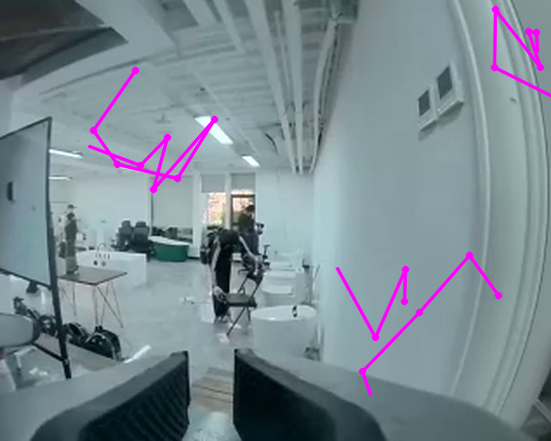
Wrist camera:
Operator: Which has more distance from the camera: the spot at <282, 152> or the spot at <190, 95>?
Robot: spot at <282, 152>
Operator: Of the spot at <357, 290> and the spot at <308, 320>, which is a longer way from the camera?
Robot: spot at <308, 320>
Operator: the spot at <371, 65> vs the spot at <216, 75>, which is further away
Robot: spot at <216, 75>
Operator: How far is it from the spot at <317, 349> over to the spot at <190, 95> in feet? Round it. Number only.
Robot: 10
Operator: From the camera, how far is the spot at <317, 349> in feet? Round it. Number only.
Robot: 9
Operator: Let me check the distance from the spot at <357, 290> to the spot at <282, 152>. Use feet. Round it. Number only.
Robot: 9
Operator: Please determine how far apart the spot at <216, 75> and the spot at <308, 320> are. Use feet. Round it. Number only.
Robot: 8
